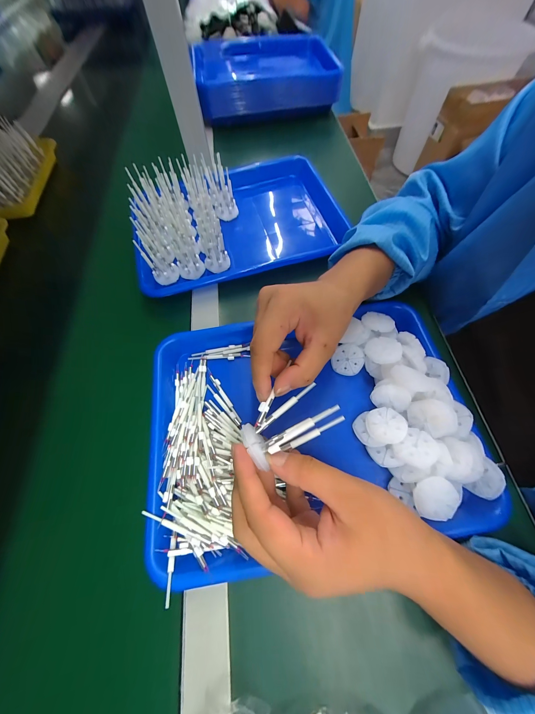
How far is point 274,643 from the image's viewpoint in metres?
0.208

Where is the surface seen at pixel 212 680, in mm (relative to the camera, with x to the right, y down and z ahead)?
(-46, 267, 196)

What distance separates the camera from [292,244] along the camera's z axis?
1.269 ft

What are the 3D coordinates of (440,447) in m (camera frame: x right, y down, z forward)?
(0.164, 0.086, 0.224)

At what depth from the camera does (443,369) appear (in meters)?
0.259

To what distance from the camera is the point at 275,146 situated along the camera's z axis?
561 millimetres

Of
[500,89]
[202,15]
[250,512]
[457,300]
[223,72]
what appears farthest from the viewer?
[500,89]

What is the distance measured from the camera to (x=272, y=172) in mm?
447

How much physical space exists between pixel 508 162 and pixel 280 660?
47.9 centimetres

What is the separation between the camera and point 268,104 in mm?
534

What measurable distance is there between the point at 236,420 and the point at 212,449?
0.041 metres

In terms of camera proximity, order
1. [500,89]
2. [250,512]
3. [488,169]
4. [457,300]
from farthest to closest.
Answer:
[500,89] > [457,300] > [488,169] > [250,512]

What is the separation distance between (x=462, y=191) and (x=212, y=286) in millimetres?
321

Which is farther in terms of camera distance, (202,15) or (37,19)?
(37,19)

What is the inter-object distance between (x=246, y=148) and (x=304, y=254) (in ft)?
1.352

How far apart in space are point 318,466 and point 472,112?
6.074 ft

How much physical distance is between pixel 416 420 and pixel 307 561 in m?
0.180

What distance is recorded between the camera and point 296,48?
0.650 meters

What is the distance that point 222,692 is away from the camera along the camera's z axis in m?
0.189

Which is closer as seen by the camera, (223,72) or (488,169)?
(488,169)

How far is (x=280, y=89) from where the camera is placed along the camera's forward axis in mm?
509

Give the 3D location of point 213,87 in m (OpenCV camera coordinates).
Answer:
(-0.113, -0.558, 0.490)

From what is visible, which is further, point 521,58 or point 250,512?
point 521,58
